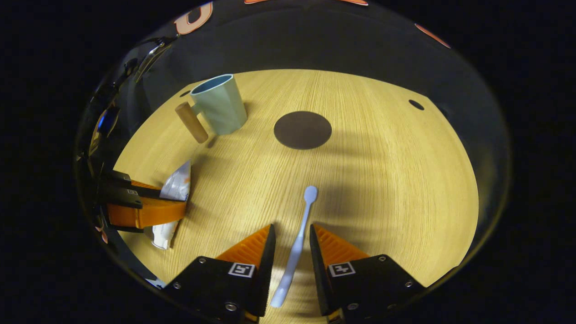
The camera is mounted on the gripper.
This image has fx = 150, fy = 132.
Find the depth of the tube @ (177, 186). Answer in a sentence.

The camera sees the tube @ (177, 186) at a depth of 0.160 metres.

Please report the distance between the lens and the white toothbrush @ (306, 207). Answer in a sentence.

The white toothbrush @ (306, 207) lies at roughly 0.148 metres from the camera.

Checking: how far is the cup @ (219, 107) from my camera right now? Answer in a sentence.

The cup @ (219, 107) has a depth from the camera of 0.179 metres.

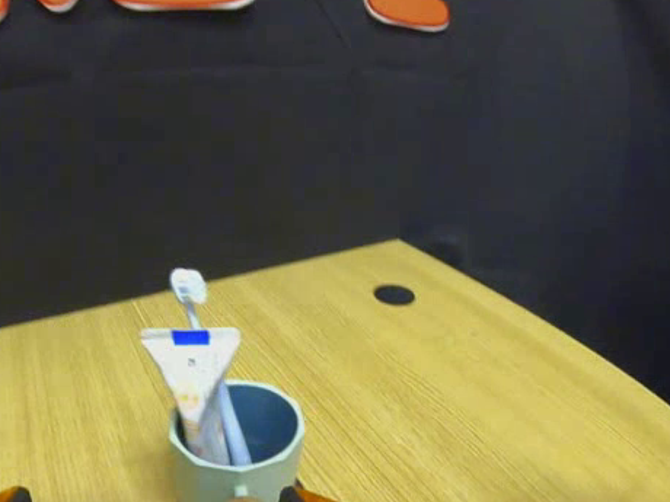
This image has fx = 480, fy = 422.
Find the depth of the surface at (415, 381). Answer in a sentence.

The camera sees the surface at (415, 381) at a depth of 0.432 metres.

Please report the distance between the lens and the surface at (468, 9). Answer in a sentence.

The surface at (468, 9) lies at roughly 0.558 metres from the camera.

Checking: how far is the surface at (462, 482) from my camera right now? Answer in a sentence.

The surface at (462, 482) has a depth from the camera of 0.315 metres.

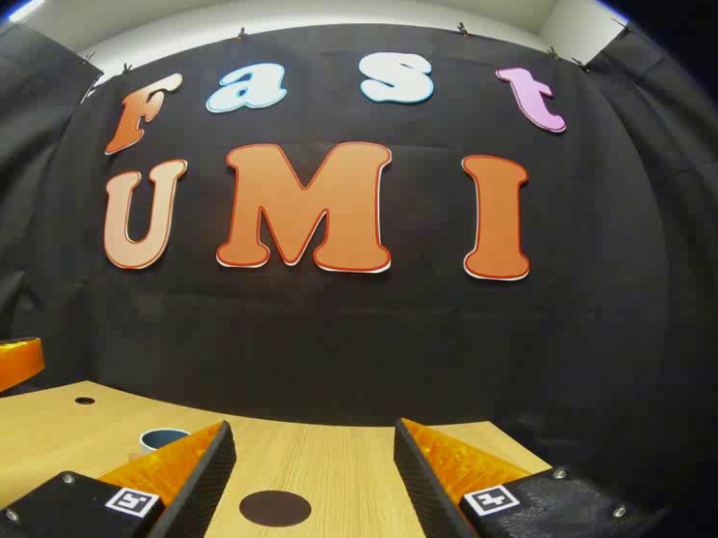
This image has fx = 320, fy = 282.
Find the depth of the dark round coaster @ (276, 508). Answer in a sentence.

The camera sees the dark round coaster @ (276, 508) at a depth of 0.283 metres.

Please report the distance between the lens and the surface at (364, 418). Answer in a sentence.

The surface at (364, 418) lies at roughly 0.641 metres from the camera.

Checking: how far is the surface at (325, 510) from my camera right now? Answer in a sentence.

The surface at (325, 510) has a depth from the camera of 0.297 metres.

